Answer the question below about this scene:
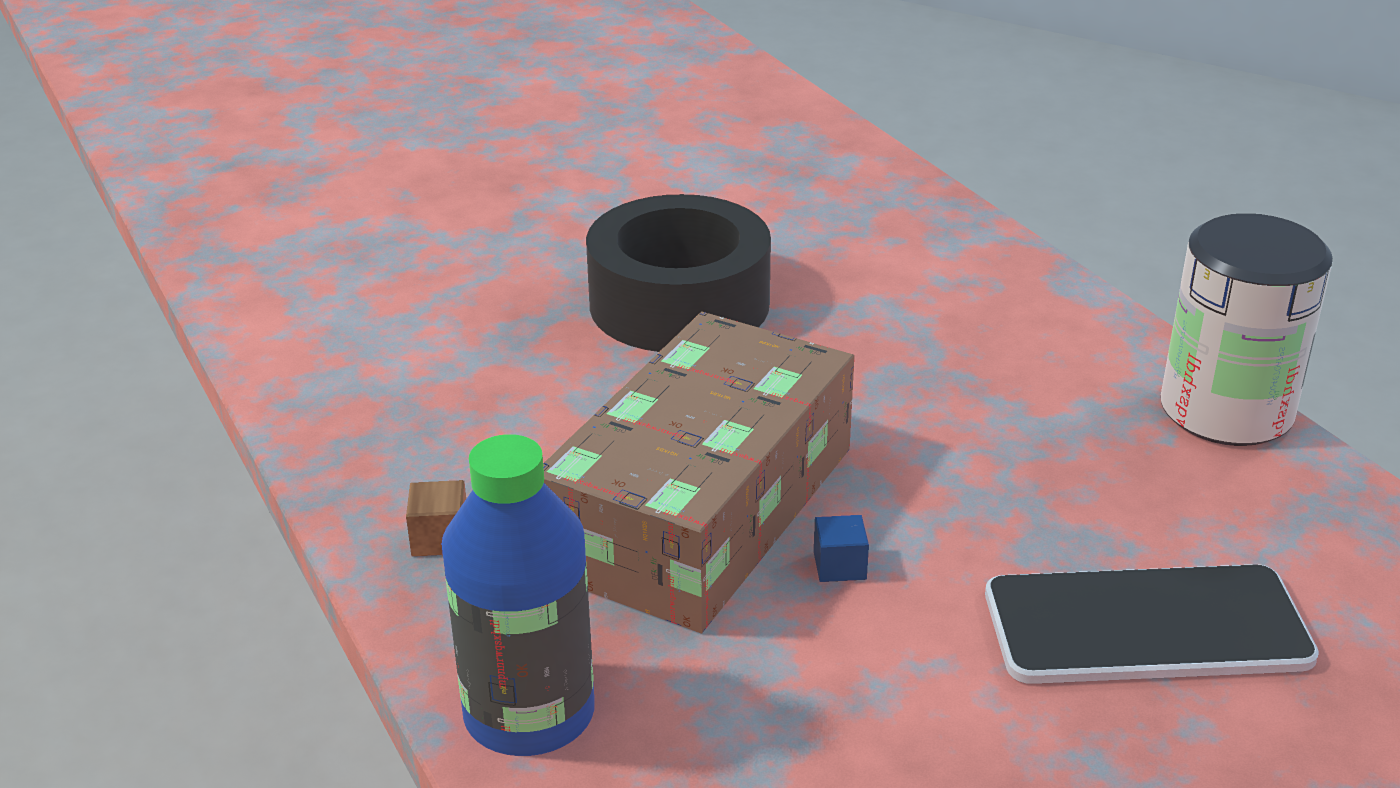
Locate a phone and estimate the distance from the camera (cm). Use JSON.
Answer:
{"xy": [1148, 624], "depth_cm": 78.9}

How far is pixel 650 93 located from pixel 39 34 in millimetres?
543

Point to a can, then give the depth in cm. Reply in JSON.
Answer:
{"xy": [1244, 328], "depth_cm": 87.4}

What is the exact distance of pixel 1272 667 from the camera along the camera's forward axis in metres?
0.77

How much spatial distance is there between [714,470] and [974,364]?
0.25 meters

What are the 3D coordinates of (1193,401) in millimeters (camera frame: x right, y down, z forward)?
(272, 4, 914)

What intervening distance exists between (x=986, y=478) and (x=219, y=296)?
1.647ft

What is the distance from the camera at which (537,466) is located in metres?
0.67

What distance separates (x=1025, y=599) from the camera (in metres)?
0.80

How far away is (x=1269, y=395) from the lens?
89.7 centimetres

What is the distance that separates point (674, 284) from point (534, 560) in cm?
32.8

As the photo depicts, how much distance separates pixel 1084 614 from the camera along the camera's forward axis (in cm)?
79.5

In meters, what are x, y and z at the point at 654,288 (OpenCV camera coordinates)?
(-0.027, -0.062, 0.979)

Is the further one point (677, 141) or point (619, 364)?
point (677, 141)

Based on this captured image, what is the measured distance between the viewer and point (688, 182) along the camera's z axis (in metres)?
1.19

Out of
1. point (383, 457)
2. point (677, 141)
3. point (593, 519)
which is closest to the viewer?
point (593, 519)

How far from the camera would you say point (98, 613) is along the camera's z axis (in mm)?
1868

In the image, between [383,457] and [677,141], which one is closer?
[383,457]

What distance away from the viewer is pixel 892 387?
3.183 ft
